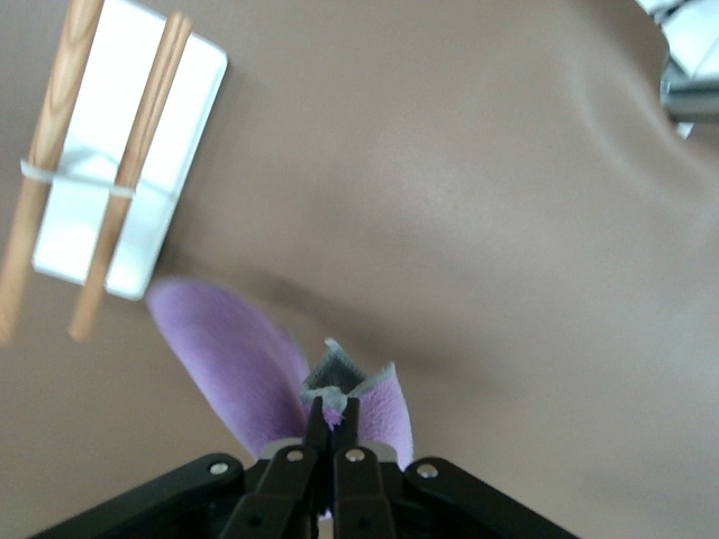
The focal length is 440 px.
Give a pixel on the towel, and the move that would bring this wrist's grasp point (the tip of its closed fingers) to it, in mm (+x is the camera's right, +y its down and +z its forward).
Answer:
[237, 354], offset (-39, -31, 7)

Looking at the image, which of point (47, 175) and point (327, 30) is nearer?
point (47, 175)

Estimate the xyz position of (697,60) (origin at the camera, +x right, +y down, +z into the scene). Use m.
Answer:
(0.348, -0.223, 0.451)

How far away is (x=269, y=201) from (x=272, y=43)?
5.38 inches

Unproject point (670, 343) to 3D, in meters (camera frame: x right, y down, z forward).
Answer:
(0.433, 0.097, 0.609)

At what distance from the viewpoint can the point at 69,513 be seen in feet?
1.57

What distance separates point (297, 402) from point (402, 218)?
31.7 cm

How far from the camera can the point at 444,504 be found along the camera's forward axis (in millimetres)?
99

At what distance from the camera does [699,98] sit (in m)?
0.46

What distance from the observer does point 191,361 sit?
175 millimetres

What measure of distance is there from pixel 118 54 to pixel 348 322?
319mm

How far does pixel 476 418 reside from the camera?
0.57 m

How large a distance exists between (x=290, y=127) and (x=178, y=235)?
14.4cm

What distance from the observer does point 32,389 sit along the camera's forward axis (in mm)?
422

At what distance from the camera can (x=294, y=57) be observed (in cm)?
37.8

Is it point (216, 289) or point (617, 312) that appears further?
point (617, 312)

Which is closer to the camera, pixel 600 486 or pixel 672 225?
pixel 672 225

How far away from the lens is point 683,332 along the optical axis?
60.8cm
